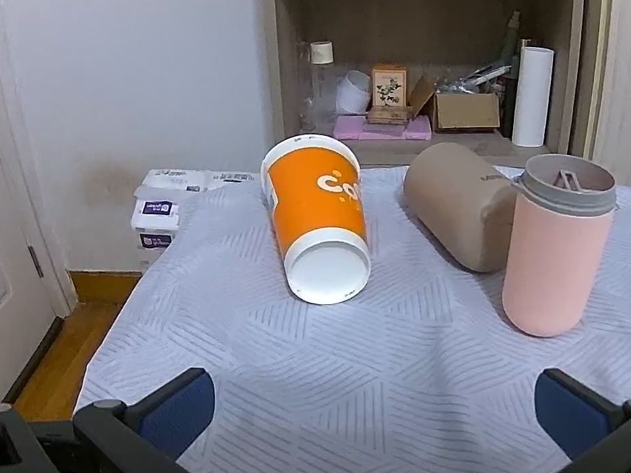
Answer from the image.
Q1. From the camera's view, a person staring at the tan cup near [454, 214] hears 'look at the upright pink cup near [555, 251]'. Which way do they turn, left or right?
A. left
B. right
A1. B. right

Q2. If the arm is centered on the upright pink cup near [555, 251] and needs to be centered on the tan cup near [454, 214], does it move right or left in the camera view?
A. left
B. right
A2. A. left

